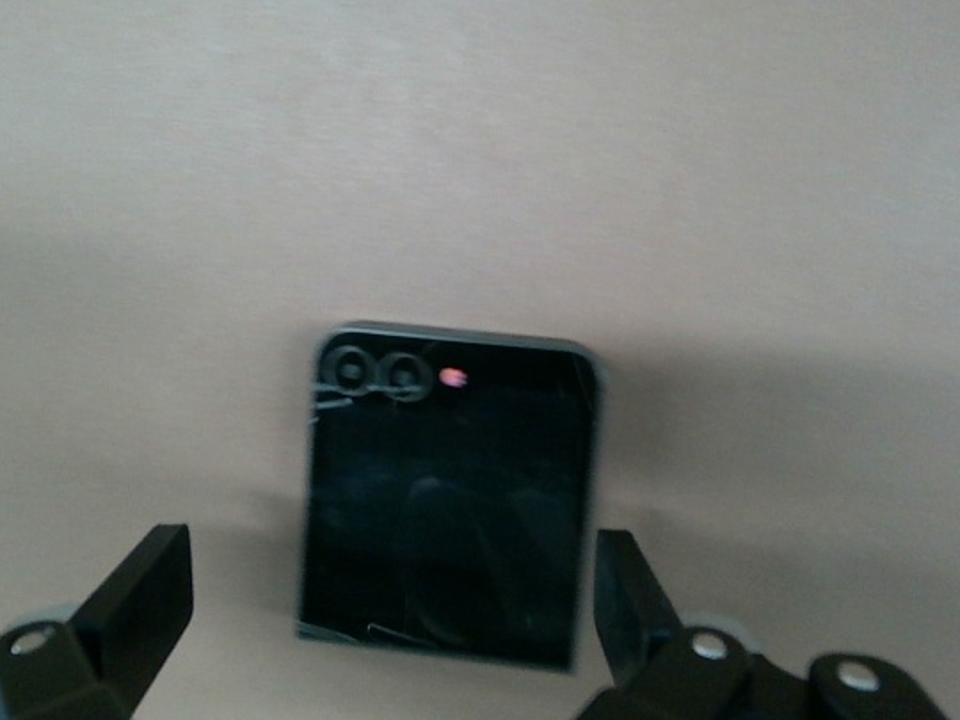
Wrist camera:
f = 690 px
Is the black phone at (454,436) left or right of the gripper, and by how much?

Best guess: 1.3 cm to the right.

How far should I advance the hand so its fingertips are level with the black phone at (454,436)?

0.9 cm or so.

